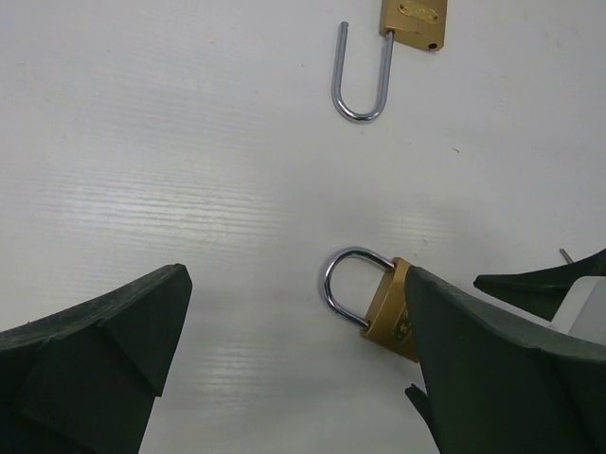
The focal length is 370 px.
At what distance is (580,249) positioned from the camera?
36.0 cm

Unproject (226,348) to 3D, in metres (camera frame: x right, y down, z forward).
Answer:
(-0.055, 0.081, 0.253)

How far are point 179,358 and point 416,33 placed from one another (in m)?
0.309

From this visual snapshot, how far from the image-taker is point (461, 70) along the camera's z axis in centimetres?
33.3

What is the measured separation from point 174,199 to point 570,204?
0.366m

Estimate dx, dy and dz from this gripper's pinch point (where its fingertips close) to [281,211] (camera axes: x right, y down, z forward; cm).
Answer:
(-1.4, -3.0, 12.3)

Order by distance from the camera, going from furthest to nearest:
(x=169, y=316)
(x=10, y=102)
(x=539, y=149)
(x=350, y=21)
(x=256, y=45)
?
(x=539, y=149) → (x=350, y=21) → (x=256, y=45) → (x=10, y=102) → (x=169, y=316)

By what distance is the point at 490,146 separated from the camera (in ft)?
1.103

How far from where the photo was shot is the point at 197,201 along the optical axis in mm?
255

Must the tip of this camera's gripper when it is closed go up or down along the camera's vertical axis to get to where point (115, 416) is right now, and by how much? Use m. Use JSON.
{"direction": "down", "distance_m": 0.032}

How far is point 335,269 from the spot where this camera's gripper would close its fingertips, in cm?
13.5

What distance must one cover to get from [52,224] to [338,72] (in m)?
0.228

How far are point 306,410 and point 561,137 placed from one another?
1.151 feet

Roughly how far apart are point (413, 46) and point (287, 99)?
0.420 ft

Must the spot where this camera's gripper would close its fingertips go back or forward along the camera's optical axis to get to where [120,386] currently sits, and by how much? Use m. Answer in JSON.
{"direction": "back", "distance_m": 0.051}

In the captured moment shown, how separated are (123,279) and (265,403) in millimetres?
128

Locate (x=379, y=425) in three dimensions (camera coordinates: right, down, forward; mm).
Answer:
(55, 149, 282)

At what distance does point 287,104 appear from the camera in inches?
11.04

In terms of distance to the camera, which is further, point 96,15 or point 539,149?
point 539,149

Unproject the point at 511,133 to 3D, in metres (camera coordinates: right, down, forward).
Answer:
(0.192, -0.091, 0.345)

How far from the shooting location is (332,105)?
0.292m

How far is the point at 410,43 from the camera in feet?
1.031

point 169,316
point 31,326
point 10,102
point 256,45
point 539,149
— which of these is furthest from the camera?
point 539,149

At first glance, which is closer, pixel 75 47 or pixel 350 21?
pixel 75 47

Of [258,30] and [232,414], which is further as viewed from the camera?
[258,30]

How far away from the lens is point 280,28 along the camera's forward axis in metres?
0.284

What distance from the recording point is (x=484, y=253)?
0.324 metres
